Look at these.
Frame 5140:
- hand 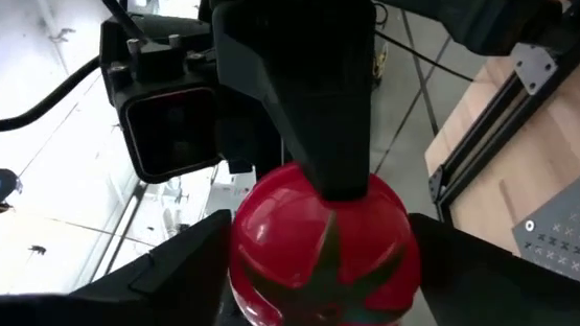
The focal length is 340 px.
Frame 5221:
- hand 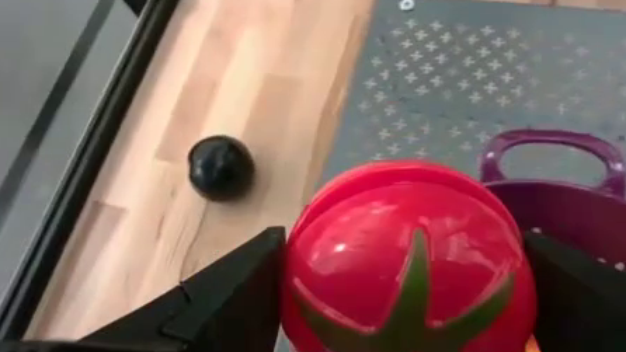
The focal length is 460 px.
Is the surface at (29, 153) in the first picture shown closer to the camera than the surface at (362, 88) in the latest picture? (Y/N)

N

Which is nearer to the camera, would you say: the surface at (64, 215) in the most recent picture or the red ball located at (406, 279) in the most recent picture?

red ball located at (406, 279) in the most recent picture

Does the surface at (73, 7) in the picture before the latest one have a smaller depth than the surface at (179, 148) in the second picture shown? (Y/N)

N

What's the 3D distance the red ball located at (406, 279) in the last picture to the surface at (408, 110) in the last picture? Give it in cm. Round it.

20

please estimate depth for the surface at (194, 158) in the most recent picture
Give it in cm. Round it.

40

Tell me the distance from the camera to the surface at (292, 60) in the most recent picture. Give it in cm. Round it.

47

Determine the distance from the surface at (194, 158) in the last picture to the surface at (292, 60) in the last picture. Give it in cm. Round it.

15

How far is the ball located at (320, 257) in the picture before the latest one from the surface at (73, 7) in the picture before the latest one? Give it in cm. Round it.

376

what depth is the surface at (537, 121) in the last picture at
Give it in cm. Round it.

24

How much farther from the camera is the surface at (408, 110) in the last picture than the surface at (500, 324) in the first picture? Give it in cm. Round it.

20

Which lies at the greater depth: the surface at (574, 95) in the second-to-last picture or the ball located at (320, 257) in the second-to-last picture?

surface at (574, 95) in the second-to-last picture

